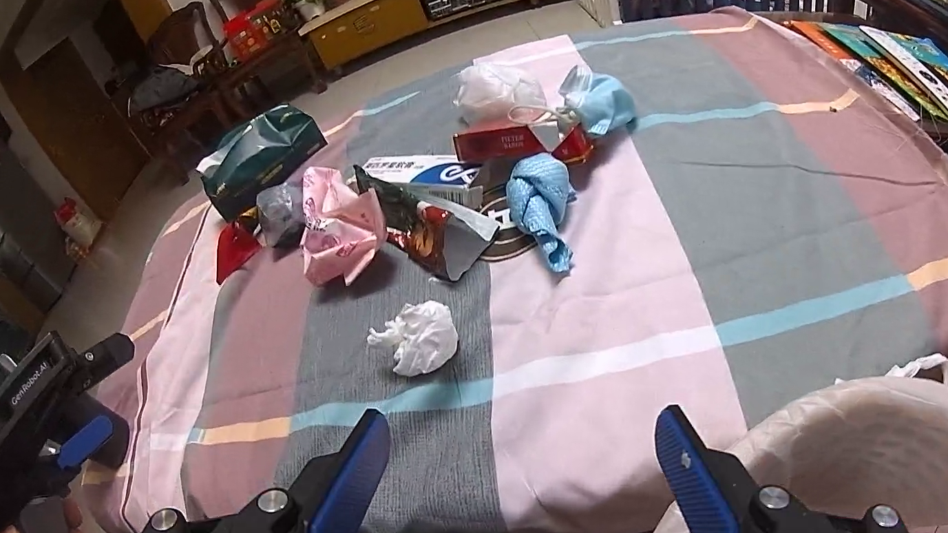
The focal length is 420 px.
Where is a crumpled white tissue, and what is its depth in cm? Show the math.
Pixel: (418, 338)
Edge pixels: (393, 356), (451, 317)
Span in pixels = sqrt((451 - 393)^2 + (356 - 317)^2) = 70 px
Actual span: about 3.8 cm
Distance = focal length * actual span / span in pixels = 420 * 3.8 / 70 = 22.8 cm
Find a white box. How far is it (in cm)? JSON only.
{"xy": [422, 173], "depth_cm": 33.1}
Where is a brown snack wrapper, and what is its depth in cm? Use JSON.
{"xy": [429, 241], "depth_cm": 28.6}
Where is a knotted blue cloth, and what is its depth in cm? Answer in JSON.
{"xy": [543, 207], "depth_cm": 26.9}
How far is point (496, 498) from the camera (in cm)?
19.8
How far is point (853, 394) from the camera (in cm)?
16.4
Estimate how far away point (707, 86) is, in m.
0.353
